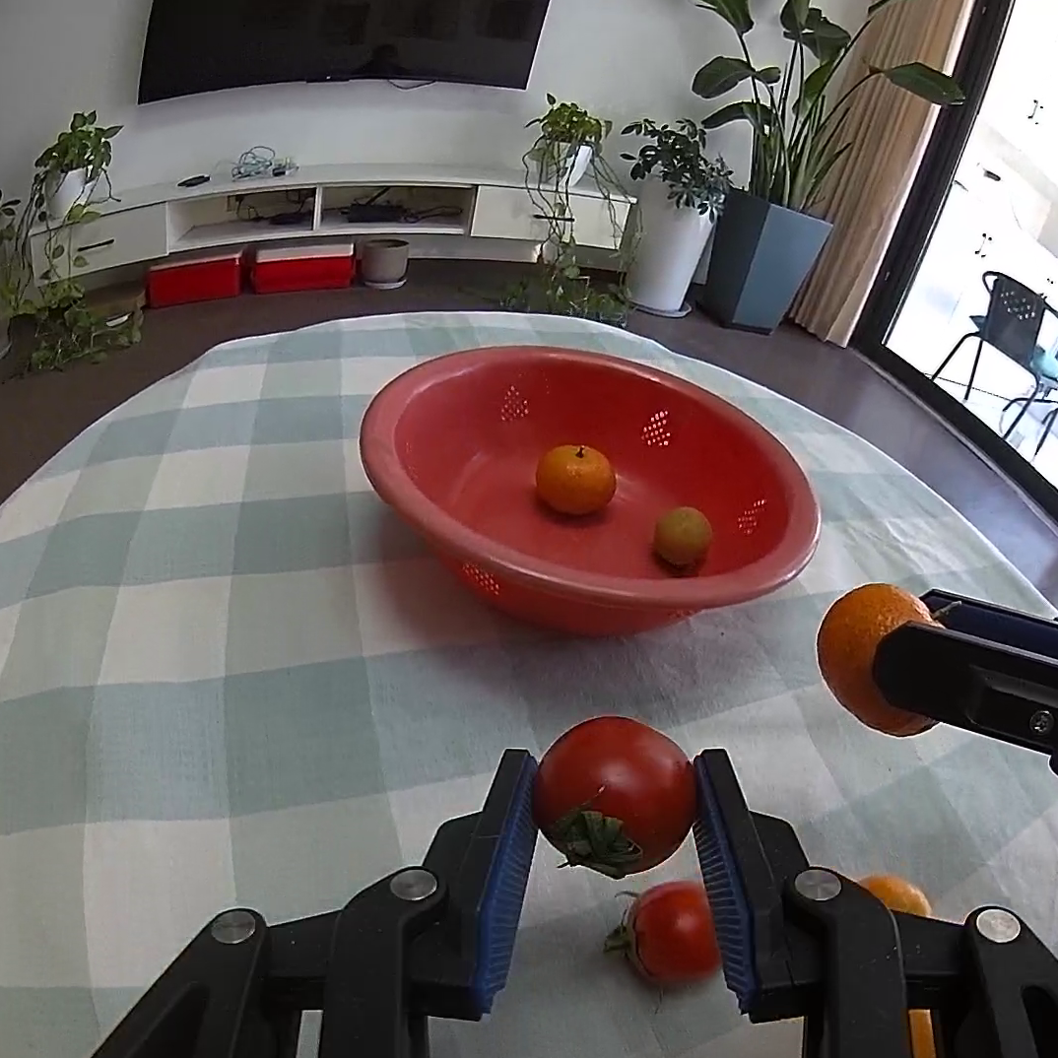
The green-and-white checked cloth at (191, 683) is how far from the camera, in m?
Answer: About 0.178 metres.
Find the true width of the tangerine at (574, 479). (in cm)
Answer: About 3.8 centimetres.
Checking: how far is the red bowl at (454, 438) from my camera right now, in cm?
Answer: About 28.0 centimetres.
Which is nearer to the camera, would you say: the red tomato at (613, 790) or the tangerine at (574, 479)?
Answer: The red tomato.
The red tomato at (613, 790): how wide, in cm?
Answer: About 3.0 centimetres.
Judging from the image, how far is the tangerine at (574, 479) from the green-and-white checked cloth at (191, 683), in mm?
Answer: About 187 millimetres.
